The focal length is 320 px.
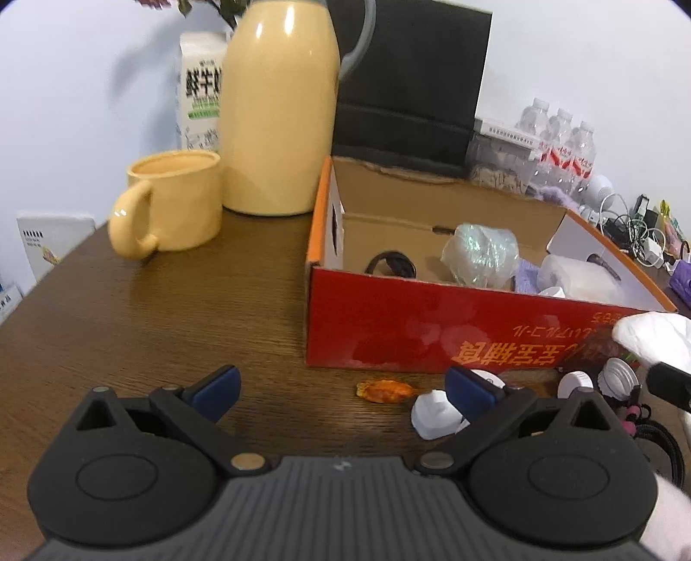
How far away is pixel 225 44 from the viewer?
33.6cm

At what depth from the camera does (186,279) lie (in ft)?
0.801

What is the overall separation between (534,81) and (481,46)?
20.5cm

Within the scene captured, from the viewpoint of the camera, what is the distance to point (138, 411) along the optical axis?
78 millimetres

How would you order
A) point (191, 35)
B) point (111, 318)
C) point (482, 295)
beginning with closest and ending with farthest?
point (482, 295), point (111, 318), point (191, 35)

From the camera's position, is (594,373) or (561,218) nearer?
(594,373)

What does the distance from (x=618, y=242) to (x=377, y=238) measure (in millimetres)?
615

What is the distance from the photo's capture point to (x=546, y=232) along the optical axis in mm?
376

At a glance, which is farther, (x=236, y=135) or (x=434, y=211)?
(x=434, y=211)

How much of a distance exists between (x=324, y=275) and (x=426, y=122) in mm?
384

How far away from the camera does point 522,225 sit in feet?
1.221

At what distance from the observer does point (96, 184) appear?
0.587 m

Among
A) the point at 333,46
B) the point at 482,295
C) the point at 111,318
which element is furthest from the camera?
the point at 333,46

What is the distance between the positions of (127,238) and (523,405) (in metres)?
0.269

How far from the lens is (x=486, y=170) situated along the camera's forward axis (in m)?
0.446

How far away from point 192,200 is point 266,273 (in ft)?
0.316

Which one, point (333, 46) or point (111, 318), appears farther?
point (333, 46)

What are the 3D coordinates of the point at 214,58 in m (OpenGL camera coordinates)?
(-0.175, 0.311, -0.329)

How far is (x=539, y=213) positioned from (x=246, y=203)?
1.201ft

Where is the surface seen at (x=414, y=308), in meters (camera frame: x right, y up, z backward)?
(0.036, -0.010, -0.162)

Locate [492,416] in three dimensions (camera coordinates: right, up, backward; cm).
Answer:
(4.1, -3.5, -7.7)

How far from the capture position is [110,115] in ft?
1.621

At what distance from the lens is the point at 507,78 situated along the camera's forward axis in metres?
0.452
